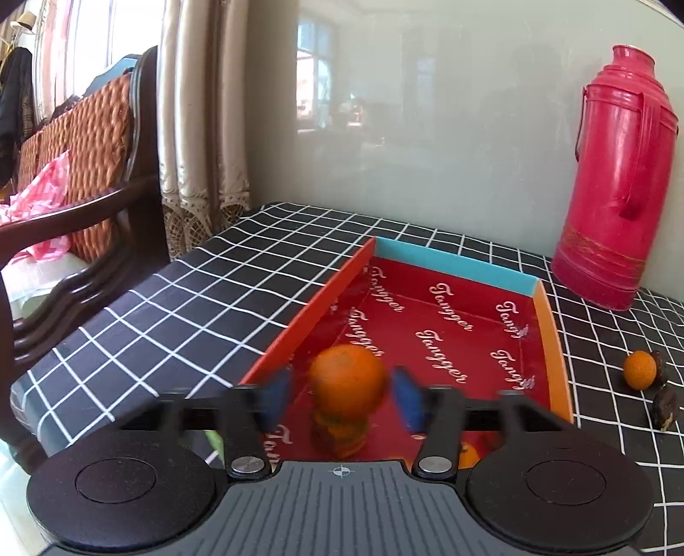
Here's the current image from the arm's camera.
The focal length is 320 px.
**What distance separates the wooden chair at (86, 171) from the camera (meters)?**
About 0.580 meters

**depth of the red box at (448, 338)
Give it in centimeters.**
About 25.9 centimeters

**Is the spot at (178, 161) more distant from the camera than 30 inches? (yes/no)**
No

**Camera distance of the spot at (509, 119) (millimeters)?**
About 382 millimeters

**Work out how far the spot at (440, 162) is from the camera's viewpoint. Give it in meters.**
About 0.460 meters

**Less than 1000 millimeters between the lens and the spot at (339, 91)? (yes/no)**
Yes

